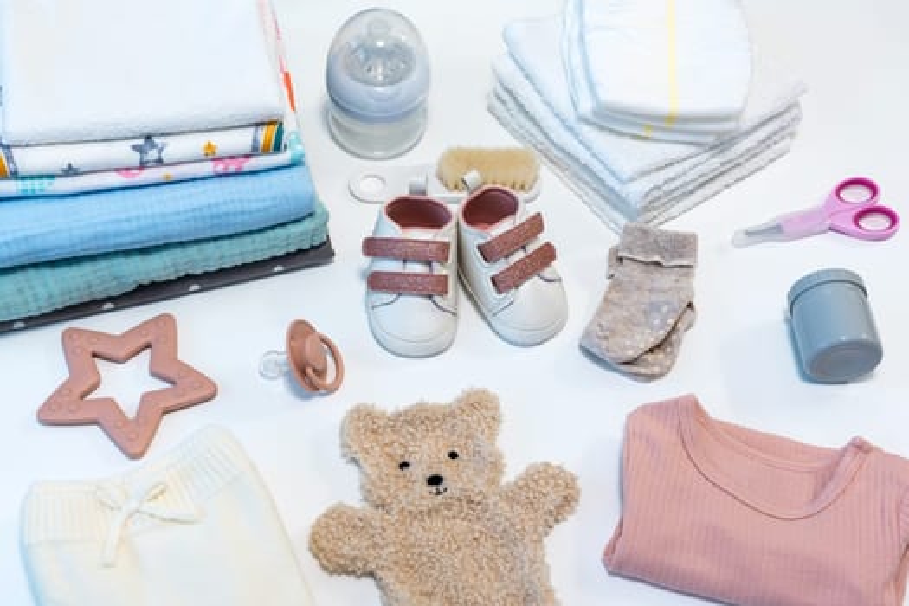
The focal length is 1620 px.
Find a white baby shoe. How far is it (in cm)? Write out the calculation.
Position in the image: (509, 267)
Edges: (480, 189), (539, 341)
Apparent size = √((539 − 480)² + (341 − 189)²) = 163 px
Actual size ≈ 10.4 cm
Distance from the camera = focal length × actual size ÷ apparent size = 1620 × 10.4 ÷ 163 = 103.4 cm
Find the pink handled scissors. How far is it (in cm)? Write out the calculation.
Position in the image: (831, 215)
Edges: (733, 236), (896, 212)
Apparent size = √((896 − 733)² + (236 − 212)²) = 165 px
Actual size ≈ 11.2 cm
Distance from the camera = focal length × actual size ÷ apparent size = 1620 × 11.2 ÷ 165 = 110.0 cm
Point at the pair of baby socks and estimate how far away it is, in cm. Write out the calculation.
Position in the image: (644, 302)
Edges: (625, 373), (665, 231)
Apparent size = √((665 − 625)² + (373 − 231)²) = 148 px
Actual size ≈ 9.5 cm
Distance from the camera = focal length × actual size ÷ apparent size = 1620 × 9.5 ÷ 148 = 104.0 cm
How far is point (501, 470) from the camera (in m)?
0.975
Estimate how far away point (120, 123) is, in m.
0.970
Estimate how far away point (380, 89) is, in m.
1.072
